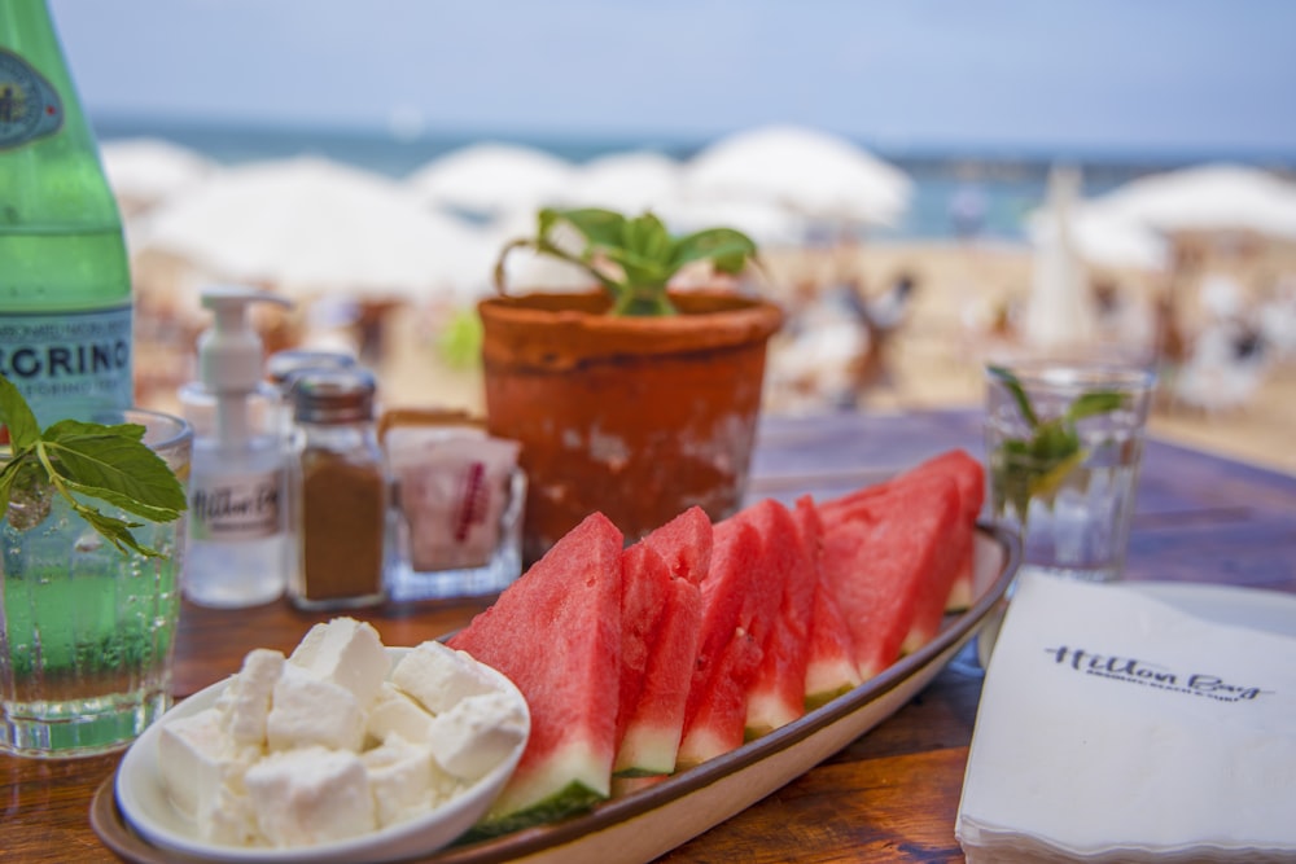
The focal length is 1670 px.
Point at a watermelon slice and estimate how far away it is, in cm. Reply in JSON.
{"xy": [559, 674], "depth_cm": 60.2}
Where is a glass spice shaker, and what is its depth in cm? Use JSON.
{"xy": [338, 492], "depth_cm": 80.4}
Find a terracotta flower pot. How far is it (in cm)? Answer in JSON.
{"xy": [626, 406], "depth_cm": 82.2}
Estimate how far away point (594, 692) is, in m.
0.589
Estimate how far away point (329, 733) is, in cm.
55.7
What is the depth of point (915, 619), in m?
0.735
